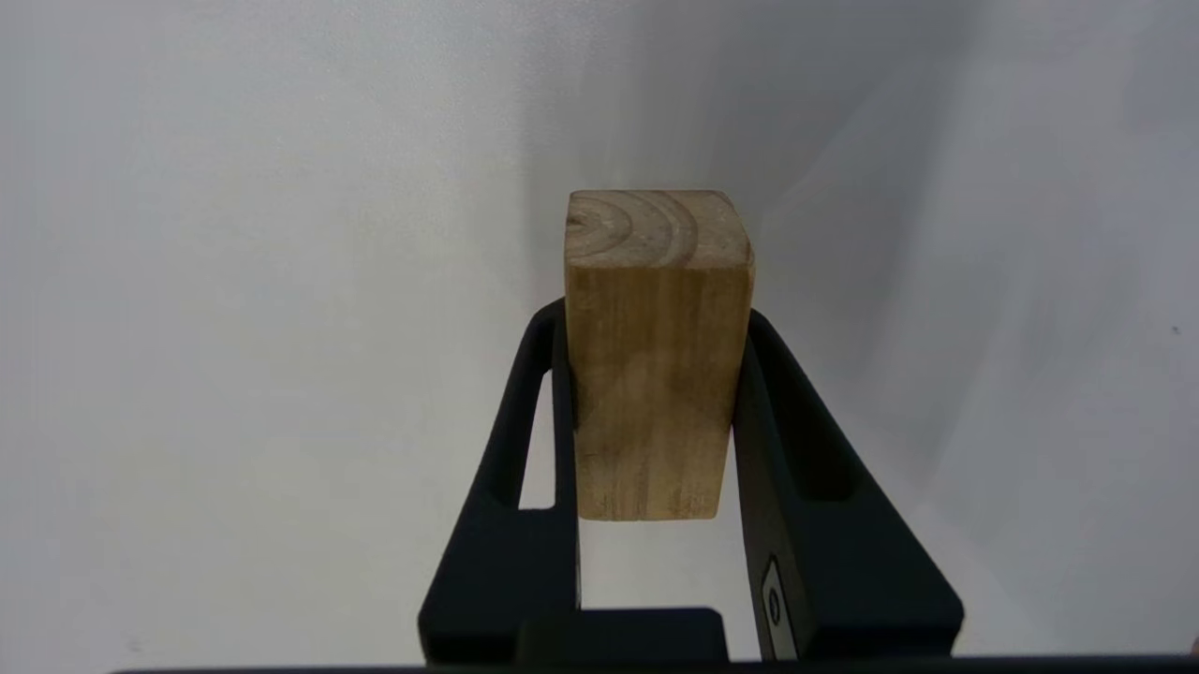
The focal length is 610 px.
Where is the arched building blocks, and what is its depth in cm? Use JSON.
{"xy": [657, 356], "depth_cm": 10.2}
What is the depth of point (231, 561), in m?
0.228
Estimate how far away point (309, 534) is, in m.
0.214
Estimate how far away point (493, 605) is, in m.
0.065
